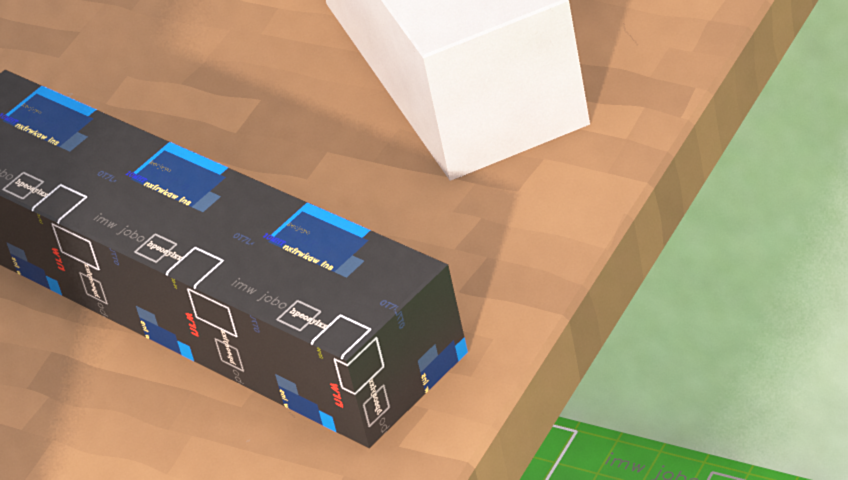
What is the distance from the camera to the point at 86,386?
886 millimetres

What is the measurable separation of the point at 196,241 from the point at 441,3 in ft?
0.375

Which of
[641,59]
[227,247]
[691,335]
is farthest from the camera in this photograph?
[691,335]

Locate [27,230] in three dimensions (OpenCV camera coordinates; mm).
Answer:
(-125, -3, 906)

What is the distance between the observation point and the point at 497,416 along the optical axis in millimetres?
846

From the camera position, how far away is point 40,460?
86.5cm

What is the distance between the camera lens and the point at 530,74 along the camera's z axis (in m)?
0.915

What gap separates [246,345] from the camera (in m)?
0.855

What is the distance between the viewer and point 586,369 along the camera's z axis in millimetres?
893

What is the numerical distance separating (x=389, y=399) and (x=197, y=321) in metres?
0.066

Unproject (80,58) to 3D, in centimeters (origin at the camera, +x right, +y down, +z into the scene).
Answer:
(-12.1, -6.4, 101.3)

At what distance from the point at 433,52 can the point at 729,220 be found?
3.468 feet

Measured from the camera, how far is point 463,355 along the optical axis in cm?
86.6

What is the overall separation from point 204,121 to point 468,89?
110mm

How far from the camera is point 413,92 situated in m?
0.929

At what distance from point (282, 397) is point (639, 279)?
12.9cm

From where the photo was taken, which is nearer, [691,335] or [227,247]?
[227,247]

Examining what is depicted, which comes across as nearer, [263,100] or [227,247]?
[227,247]

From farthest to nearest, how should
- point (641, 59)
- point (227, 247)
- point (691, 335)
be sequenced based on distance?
1. point (691, 335)
2. point (641, 59)
3. point (227, 247)

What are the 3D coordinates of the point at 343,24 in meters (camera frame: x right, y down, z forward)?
(-0.028, -0.074, 0.996)

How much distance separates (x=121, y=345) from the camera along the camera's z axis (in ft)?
2.944

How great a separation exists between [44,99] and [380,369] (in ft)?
0.560
